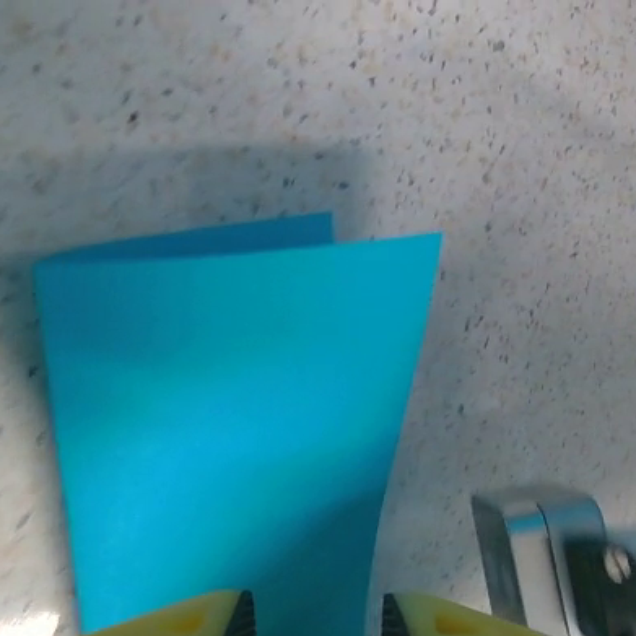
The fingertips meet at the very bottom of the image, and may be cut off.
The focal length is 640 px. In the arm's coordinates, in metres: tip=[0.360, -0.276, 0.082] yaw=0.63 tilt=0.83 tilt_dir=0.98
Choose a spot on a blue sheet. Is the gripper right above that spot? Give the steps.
Blue sheet: at (228, 391)
Where the gripper would land: (97, 498)
Offset right in the image ≈ 0.034 m
Offset up in the image ≈ 0.020 m
Image right, in the arm's axes = (cos(yaw), sin(yaw)) = (cos(0.63), sin(0.63)) = (0.808, 0.589)
Image up, in the arm's axes = (-sin(yaw), cos(yaw)) = (-0.589, 0.808)
Move = offset right × image right + offset up × image up = 0.034 × (0.808, 0.589) + 0.020 × (-0.589, 0.808) = (0.016, 0.036) m
New position = tip + move = (0.360, -0.276) + (0.016, 0.036) = (0.376, -0.240) m
Distance to move = √(0.016² + 0.036²) = 0.039 m
Lined up (within 0.02 m)? 0.039 ≥ 0.02, so no
